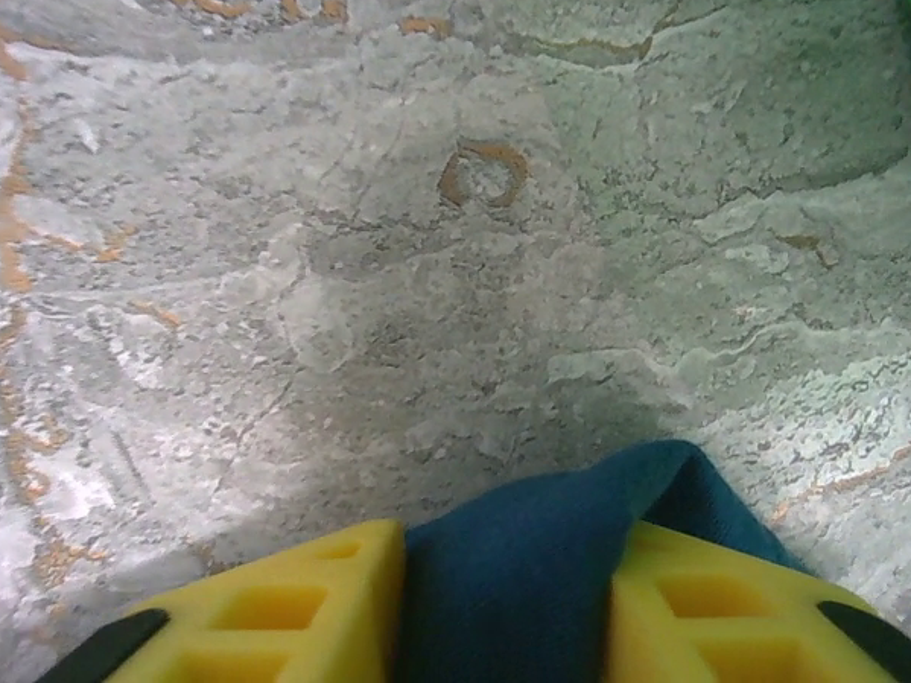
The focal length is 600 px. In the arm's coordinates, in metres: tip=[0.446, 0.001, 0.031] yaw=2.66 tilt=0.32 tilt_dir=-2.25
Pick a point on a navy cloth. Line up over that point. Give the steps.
Navy cloth: pixel (663, 486)
Where the gripper would land: (490, 543)
Error right in the picture ~ 0.027 m
Error up in the picture ~ 0.009 m
Picture right, in the arm's axes = (cos(yaw), sin(yaw)) = (cos(2.66), sin(2.66)) = (-0.886, 0.463)
Picture up, in the arm's axes = (-sin(yaw), cos(yaw)) = (-0.463, -0.886)
Move = error right * picture right + error up * picture up = 0.027 * (-0.886, 0.463) + 0.009 * (-0.463, -0.886) = (-0.028, 0.005) m
Target = tip + move = (0.446, 0.001) + (-0.028, 0.005) = (0.418, 0.006) m
Distance to move = sqrt((-0.028)**2 + 0.005**2) = 0.028 m
Lined up already (within 0.02 m)? 0.028 >= 0.02, so no
